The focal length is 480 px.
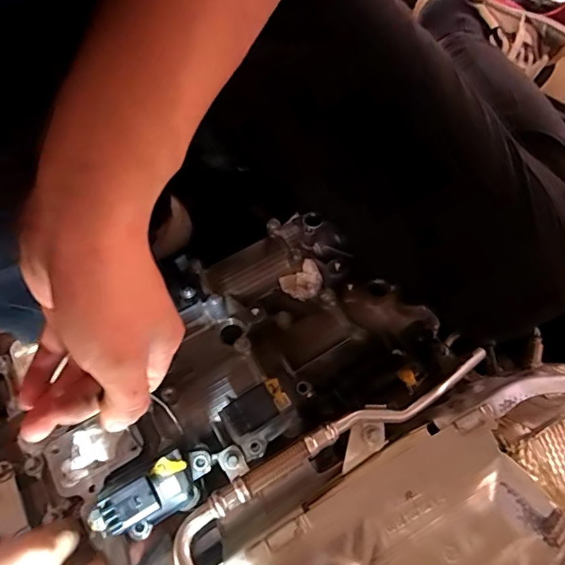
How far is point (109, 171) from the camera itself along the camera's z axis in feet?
0.667

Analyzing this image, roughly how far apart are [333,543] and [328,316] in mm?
190

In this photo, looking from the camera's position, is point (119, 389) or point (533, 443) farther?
point (533, 443)

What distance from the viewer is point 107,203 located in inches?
8.07

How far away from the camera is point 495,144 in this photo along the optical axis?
0.329 metres

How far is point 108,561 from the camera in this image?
32.5 centimetres

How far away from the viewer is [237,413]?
12.81 inches

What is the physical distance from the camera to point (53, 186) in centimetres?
20.8

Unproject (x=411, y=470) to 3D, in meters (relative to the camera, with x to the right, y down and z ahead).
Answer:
(0.089, 0.129, 0.326)

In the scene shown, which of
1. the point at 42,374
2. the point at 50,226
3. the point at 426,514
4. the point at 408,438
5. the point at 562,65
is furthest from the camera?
the point at 562,65

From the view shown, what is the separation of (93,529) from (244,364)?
0.162m

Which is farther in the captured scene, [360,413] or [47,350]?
[360,413]

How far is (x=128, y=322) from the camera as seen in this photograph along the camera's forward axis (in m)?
0.220

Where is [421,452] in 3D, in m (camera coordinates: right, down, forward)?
(0.097, 0.119, 0.334)

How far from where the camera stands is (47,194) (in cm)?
20.9

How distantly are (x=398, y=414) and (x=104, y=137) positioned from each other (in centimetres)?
25.3

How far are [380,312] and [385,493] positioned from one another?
0.567ft

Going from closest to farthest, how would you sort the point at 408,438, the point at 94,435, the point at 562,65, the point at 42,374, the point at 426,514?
the point at 42,374 → the point at 426,514 → the point at 408,438 → the point at 94,435 → the point at 562,65

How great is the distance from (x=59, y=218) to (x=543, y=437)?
0.354 meters

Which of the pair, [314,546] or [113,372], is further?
[314,546]

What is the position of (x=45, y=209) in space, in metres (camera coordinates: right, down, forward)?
(-0.103, -0.032, 0.212)

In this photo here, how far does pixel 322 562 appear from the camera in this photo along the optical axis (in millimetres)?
296

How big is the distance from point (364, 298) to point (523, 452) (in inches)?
7.10
